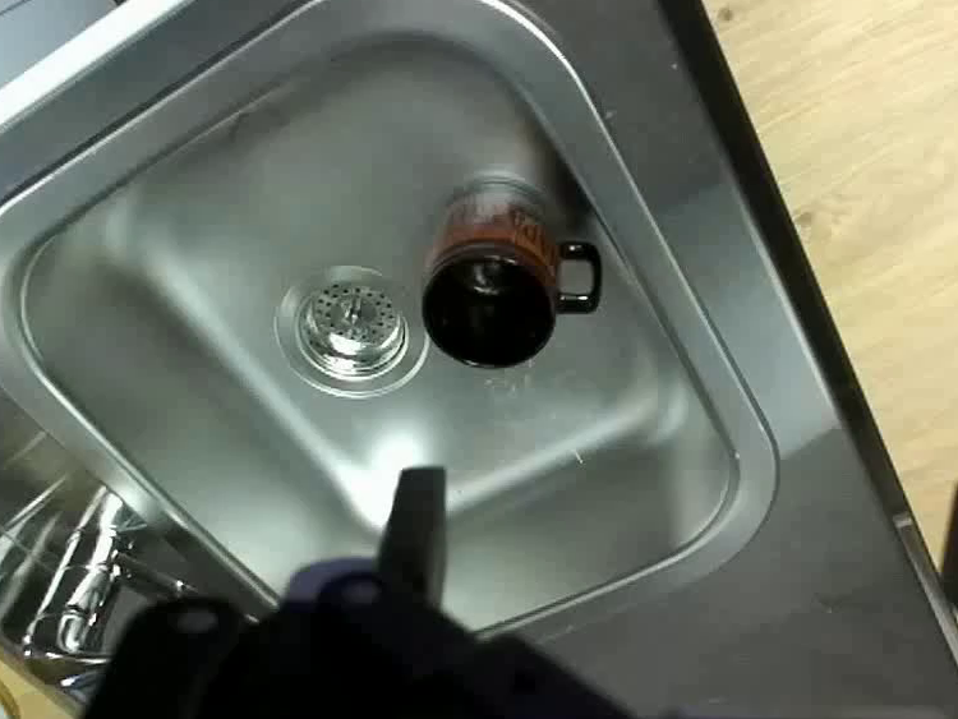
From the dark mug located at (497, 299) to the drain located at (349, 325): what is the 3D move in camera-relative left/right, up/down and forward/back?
left by 0.12m / down by 0.00m / forward by 0.13m
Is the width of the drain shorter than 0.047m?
no
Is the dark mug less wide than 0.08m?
no
